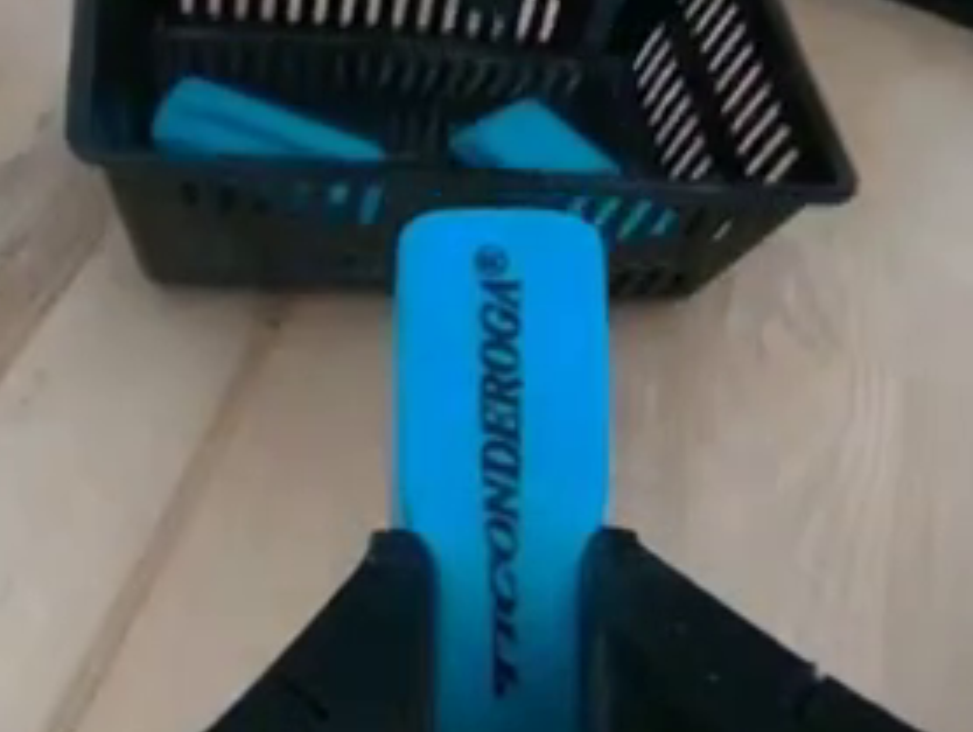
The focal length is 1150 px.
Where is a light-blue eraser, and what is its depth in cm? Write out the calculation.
Location: (498, 415)
Edge pixels: (397, 504), (607, 504)
Apparent size = 607 - 397 = 210 px
Actual size ≈ 1.9 cm
Depth = focal length × actual size / apparent size = 1150 × 1.9 / 210 = 10.4 cm
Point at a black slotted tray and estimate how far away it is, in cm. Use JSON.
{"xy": [313, 239], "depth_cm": 23.9}
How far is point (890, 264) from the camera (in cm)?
29.7
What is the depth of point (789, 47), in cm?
25.0
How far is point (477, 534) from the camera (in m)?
0.104
